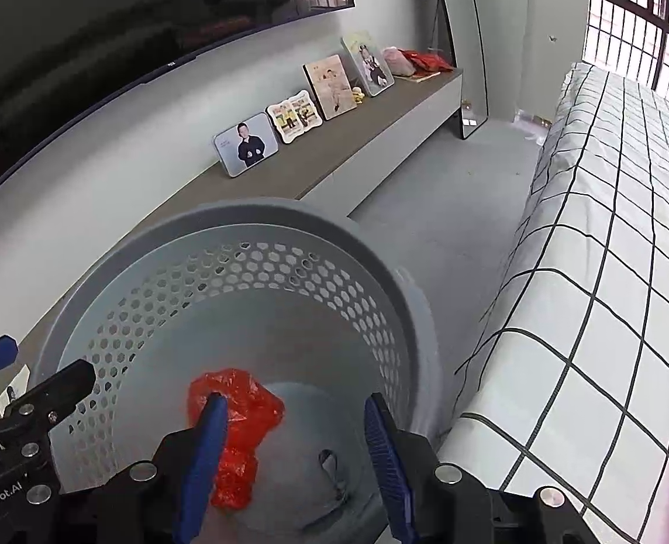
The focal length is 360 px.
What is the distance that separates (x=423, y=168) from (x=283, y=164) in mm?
798

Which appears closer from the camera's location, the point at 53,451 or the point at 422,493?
the point at 422,493

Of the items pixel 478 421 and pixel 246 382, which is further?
pixel 246 382

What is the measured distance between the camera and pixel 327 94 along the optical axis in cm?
102.8

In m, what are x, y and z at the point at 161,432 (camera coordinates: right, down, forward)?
(-0.170, 0.156, 0.300)

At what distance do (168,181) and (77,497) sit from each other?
894 mm

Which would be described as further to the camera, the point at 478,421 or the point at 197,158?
the point at 197,158

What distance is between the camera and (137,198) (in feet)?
2.51

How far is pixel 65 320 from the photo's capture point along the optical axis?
8.08 inches

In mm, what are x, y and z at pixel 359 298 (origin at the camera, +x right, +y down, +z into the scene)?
(18, 18, 248)

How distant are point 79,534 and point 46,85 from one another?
699mm

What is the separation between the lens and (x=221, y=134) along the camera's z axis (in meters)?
0.81

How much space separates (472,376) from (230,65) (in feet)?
3.15

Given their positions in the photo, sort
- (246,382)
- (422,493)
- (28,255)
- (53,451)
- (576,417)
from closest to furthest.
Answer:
(422,493), (576,417), (53,451), (246,382), (28,255)

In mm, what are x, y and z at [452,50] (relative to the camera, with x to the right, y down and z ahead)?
(579, -1059, 1398)

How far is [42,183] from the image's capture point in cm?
54.7

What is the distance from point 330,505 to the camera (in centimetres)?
32.5

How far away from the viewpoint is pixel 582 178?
22.3cm

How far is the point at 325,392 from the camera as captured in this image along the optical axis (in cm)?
38.8

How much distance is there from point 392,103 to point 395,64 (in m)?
0.27

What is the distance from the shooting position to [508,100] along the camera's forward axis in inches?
70.65

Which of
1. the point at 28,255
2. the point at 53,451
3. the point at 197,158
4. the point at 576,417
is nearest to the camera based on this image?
the point at 576,417

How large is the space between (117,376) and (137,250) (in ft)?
0.36
